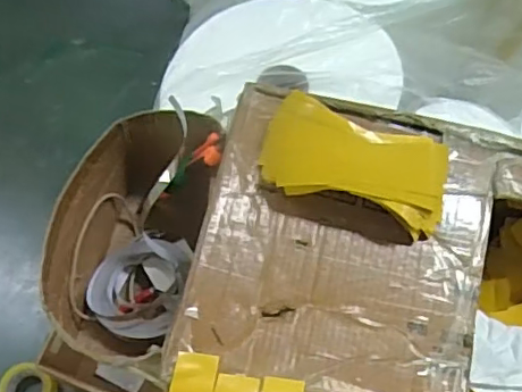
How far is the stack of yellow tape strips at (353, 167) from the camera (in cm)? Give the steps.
Edge pixels: (264, 133), (443, 197)
Real span ≈ 17.1 cm
Apparent span = √((443 - 264)² + (197 - 133)²) = 190 px
Focal length ≈ 640 px
Distance from the camera = focal length × real span / apparent span = 640 × 17.1 / 190 = 57.6 cm
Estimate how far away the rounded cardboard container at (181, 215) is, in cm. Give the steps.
Edge pixels: (170, 110), (77, 351)
Real span ≈ 27.6 cm
Apparent span = √((170 - 77)² + (351 - 110)²) = 258 px
Distance from the camera = focal length × real span / apparent span = 640 × 27.6 / 258 = 68.5 cm
